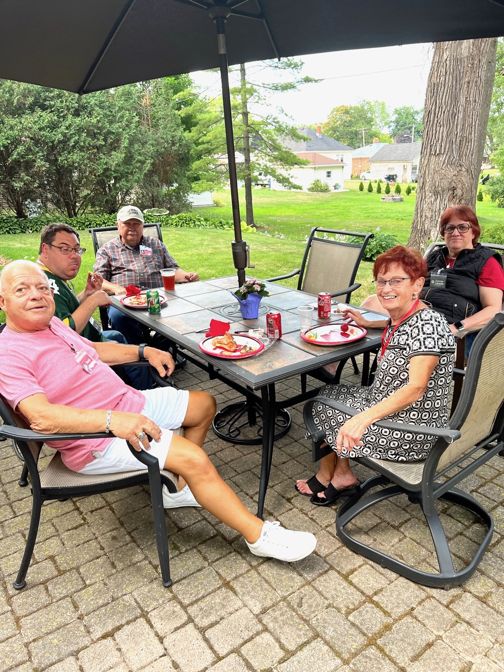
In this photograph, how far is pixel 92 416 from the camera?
6.25ft

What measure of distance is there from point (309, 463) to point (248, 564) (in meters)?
0.89

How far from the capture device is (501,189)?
24.3 meters

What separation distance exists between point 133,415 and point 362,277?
6.07 metres

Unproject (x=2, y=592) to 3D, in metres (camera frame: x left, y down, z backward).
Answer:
(1.11, 1.14, -2.03)

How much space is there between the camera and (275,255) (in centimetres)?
972

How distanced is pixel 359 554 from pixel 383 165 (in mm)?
67197

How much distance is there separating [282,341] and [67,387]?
1.12 metres

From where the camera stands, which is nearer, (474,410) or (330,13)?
(474,410)

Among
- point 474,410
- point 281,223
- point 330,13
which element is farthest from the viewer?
point 281,223

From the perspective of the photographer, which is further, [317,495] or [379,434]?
[317,495]

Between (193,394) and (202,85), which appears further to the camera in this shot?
(202,85)

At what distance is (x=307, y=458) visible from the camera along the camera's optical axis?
2.91 metres

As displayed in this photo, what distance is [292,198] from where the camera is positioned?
38625 millimetres

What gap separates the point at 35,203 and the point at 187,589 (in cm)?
1444

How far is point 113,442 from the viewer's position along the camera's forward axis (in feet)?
6.76

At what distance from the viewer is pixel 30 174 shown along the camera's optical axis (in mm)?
13242

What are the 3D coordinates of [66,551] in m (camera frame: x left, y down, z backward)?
(0.91, 1.06, -2.23)

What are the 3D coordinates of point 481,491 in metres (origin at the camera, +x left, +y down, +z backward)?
(-1.28, 0.86, -2.53)

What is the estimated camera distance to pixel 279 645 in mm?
1741

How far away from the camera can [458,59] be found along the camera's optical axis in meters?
5.70

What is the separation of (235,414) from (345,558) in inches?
57.2

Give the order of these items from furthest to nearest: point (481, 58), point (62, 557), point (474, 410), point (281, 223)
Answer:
point (281, 223) → point (481, 58) → point (62, 557) → point (474, 410)
